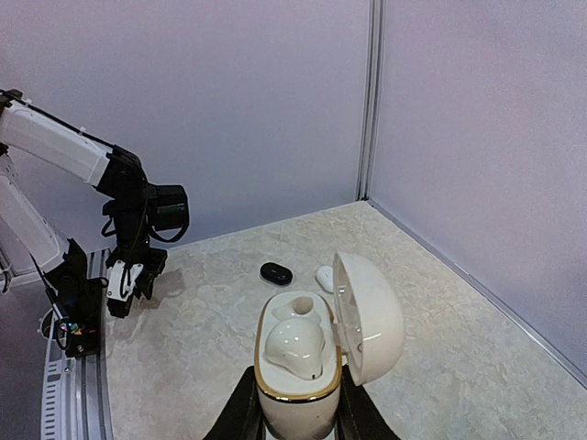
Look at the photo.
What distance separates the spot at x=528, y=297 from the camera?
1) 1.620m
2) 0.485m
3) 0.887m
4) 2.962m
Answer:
2) 0.485m
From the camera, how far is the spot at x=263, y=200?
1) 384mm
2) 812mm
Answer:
2) 812mm
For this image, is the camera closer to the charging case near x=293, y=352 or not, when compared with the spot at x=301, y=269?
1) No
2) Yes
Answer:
2) Yes
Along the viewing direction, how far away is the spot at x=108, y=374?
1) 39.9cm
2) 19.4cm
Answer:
1) 39.9cm
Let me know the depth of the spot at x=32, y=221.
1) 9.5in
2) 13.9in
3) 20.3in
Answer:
2) 13.9in
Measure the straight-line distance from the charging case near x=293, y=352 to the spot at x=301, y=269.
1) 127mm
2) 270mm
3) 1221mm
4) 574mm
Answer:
4) 574mm
